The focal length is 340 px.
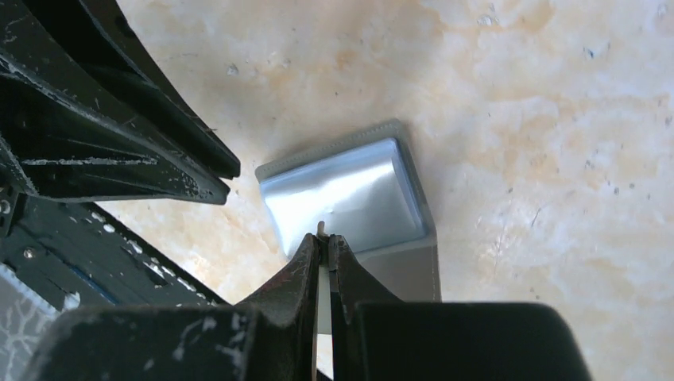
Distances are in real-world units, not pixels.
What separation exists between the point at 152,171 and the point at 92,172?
27 mm

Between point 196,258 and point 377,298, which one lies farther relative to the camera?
point 196,258

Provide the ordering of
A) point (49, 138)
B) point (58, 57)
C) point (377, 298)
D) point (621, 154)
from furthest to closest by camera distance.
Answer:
point (621, 154), point (49, 138), point (58, 57), point (377, 298)

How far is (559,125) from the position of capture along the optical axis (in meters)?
0.19

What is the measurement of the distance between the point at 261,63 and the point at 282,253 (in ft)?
0.45

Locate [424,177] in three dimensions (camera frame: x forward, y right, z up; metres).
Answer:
(0.220, 0.055, 0.010)

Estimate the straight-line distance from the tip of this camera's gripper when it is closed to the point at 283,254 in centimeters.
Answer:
11.5

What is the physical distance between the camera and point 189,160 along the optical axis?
0.496ft

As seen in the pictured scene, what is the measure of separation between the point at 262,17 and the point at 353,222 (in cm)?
15.4

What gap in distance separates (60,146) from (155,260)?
17.9 cm

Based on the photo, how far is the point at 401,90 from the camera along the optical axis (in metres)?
0.22

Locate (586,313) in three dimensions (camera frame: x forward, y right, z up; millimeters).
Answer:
(204, 149, -73)

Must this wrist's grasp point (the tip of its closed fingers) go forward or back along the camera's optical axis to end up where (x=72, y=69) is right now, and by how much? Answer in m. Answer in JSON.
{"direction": "back", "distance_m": 0.030}

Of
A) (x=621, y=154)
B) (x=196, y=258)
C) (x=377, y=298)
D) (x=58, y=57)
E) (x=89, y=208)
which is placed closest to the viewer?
(x=377, y=298)

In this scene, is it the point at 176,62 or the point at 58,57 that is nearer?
the point at 58,57

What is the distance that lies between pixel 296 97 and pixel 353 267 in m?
0.17

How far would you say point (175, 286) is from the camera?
0.956 feet

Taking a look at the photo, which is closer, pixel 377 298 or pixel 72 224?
pixel 377 298

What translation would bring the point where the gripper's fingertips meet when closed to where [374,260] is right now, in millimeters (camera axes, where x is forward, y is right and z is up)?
(82, 29, -25)

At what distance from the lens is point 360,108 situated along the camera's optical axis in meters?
0.23

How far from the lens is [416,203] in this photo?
212mm

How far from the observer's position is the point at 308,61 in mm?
232

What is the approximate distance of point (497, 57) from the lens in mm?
199

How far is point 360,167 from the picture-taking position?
0.696 ft

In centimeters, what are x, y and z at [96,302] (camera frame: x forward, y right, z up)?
(31.4, -22.3, -10.2)

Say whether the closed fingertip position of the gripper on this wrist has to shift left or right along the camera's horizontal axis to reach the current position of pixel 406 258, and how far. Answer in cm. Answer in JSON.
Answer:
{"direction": "right", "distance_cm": 5.0}
